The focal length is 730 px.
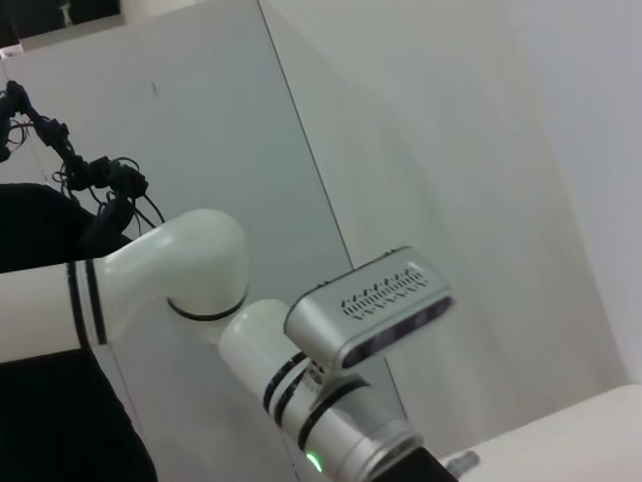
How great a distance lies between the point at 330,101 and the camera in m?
1.900

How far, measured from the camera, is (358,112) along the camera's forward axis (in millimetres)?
1768

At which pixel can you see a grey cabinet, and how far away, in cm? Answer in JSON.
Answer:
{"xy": [273, 147], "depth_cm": 210.0}

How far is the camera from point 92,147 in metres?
1.957

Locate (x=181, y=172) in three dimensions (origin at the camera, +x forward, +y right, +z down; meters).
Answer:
(2.027, -0.385, -0.189)

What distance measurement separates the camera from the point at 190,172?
2.034 m

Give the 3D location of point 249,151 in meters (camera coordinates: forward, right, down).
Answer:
(2.082, -0.203, -0.253)

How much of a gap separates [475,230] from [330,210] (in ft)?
2.481

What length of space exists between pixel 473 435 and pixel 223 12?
1308 millimetres

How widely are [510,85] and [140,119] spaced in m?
1.119

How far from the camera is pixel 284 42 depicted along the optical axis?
206.7 centimetres

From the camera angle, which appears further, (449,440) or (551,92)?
(449,440)

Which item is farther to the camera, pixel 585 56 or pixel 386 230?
pixel 386 230

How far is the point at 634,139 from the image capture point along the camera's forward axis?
74.7 cm

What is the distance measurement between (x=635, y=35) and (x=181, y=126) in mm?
1488

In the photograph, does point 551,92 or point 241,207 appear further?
point 241,207

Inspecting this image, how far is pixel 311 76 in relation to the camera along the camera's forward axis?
196.8 centimetres

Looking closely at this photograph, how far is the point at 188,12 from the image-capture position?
2.036 metres
